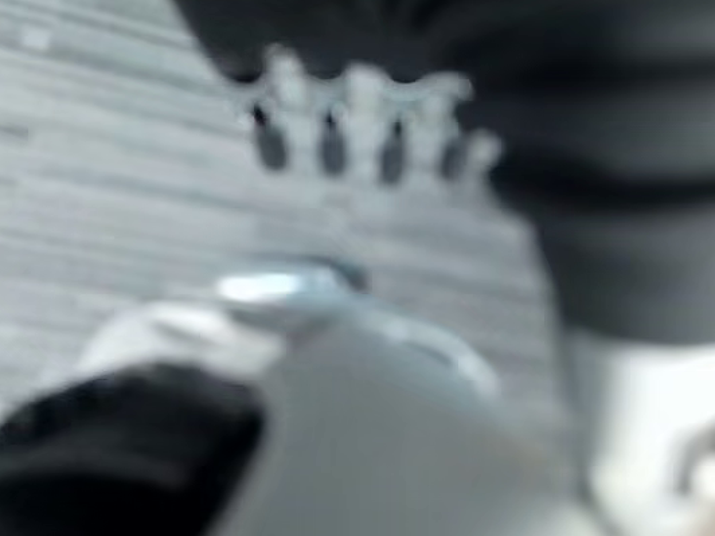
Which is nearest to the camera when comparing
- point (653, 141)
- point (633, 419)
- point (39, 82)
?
point (653, 141)

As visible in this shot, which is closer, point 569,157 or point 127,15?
point 569,157

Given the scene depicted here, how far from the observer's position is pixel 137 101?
0.58 m

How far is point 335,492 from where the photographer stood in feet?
0.42

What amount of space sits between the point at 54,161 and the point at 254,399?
1.900 ft

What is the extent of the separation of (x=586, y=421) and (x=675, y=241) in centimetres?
7.6

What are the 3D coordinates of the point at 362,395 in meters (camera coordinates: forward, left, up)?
(0.161, -0.002, -0.050)

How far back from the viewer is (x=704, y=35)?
7.0 cm

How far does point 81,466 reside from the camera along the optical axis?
0.11 m

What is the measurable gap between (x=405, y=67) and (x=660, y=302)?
90mm

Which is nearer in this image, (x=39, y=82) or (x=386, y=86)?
(x=386, y=86)

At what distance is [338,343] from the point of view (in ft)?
0.58

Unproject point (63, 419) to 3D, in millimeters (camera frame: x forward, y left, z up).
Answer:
(123, 84, -44)

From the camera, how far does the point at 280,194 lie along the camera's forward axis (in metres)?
0.59

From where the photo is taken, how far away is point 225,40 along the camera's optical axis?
0.332 feet

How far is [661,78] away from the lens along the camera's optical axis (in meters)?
0.08

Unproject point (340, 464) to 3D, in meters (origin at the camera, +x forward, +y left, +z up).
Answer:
(0.136, 0.006, -0.065)

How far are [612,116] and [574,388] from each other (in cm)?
9.2

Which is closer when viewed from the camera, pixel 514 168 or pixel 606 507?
pixel 514 168

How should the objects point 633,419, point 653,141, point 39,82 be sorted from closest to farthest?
point 653,141 < point 633,419 < point 39,82

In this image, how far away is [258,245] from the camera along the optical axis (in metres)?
0.59

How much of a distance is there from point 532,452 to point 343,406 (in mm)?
76

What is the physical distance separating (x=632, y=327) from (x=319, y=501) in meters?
0.10
